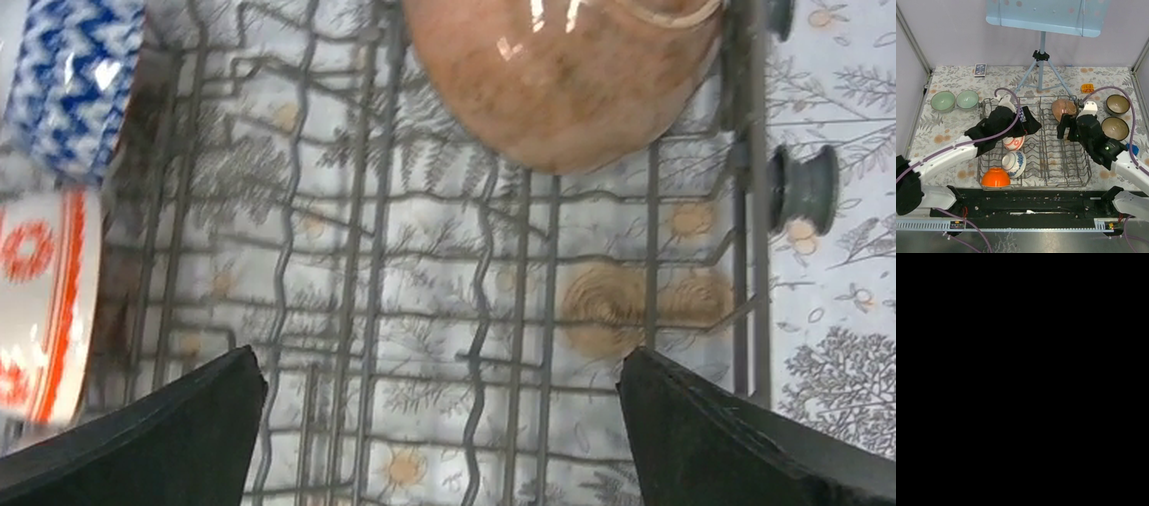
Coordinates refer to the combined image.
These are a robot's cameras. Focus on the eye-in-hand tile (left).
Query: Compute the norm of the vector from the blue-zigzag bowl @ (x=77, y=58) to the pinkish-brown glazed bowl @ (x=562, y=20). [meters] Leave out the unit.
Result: 0.206
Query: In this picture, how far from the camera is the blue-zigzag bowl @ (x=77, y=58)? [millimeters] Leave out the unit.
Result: 284
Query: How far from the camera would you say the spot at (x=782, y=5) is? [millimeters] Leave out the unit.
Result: 270
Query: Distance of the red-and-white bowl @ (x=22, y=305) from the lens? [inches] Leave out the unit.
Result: 10.3
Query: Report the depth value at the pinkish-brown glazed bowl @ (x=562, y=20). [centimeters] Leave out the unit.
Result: 21.6
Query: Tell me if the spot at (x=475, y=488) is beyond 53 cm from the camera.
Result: no
